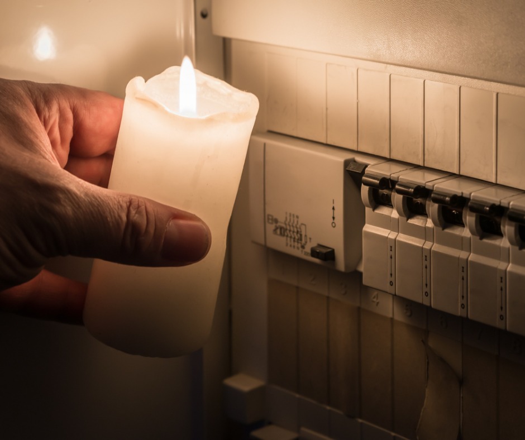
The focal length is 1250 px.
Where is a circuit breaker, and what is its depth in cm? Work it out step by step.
Position in the image: (307, 199)
Edge pixels: (261, 134), (354, 268)
Apparent size = √((354 − 261)² + (268 − 134)²) = 163 px
Actual size ≈ 7.5 cm
Distance from the camera = focal length × actual size / apparent size = 1250 × 7.5 / 163 = 57.5 cm
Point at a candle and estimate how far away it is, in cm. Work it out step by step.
Position in the image: (184, 182)
Edge pixels: (144, 354), (197, 71)
Apparent size = √((197 − 144)² + (354 − 71)²) = 288 px
Actual size ≈ 11.8 cm
Distance from the camera = focal length × actual size / apparent size = 1250 × 11.8 / 288 = 51.2 cm
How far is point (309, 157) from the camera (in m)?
0.567
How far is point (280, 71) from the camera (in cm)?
58.5
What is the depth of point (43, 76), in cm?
55.7
